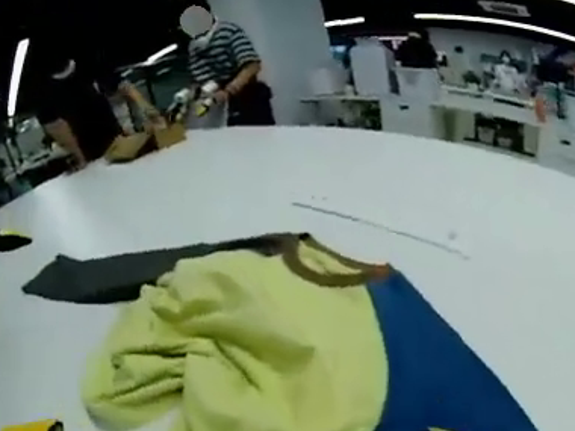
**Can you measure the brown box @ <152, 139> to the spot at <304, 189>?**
~945 mm

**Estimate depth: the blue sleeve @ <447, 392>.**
~193 mm

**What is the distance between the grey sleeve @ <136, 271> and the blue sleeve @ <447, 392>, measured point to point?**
~387 mm

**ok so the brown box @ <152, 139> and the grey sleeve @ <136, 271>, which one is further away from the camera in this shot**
The brown box

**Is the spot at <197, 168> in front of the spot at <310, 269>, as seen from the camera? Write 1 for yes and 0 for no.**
0

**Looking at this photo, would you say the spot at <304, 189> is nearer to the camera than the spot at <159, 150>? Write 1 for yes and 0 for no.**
1

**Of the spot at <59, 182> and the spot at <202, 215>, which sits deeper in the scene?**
The spot at <59, 182>

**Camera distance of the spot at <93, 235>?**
~551 mm

